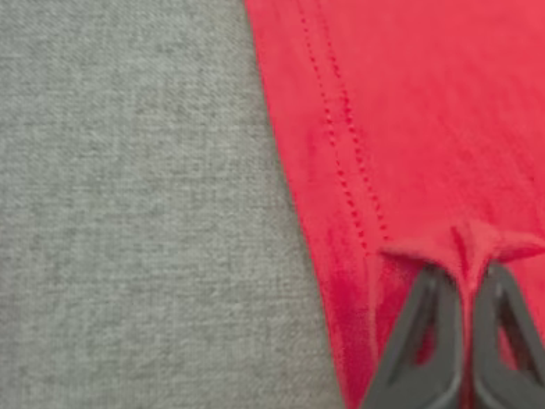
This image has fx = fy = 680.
Seen from the camera, the surface at (189, 85) lies at a depth of 15.2 cm.
Going straight from the surface at (189, 85) to the surface at (184, 331) covers 5.3 cm.
Measured in 3D, the distance from the surface at (235, 226) to the surface at (331, 127) is 2.8 cm.
Relative to the camera, the surface at (184, 331) sits at a depth of 12.9 cm.
The surface at (331, 127) appears at a camera distance of 14.1 cm.
The distance between the lens and the surface at (235, 226) is 13.7 cm.
The estimated depth of the surface at (142, 373) from the camera is 12.6 cm.
The photo places the surface at (114, 201) at a depth of 14.0 cm.
